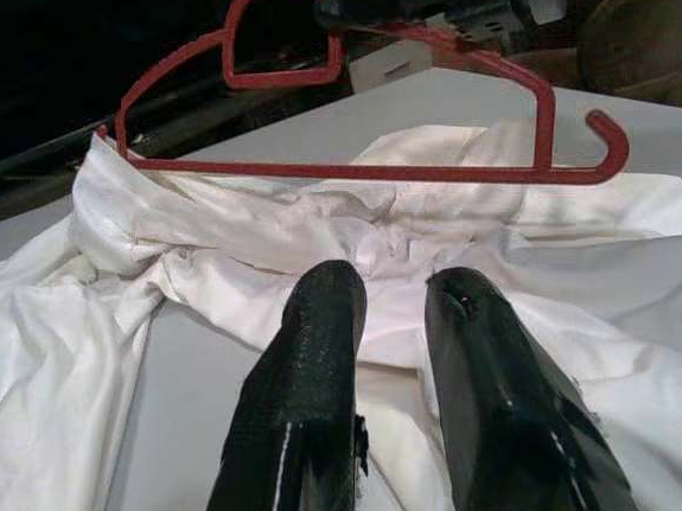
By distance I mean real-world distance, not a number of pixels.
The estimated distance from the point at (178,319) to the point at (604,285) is 236 millimeters.
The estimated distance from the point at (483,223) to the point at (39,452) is 233 millimeters.
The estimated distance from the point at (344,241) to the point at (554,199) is 118 millimeters.
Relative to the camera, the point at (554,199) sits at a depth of 258 millimeters.
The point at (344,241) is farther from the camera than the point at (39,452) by 71 millimeters.
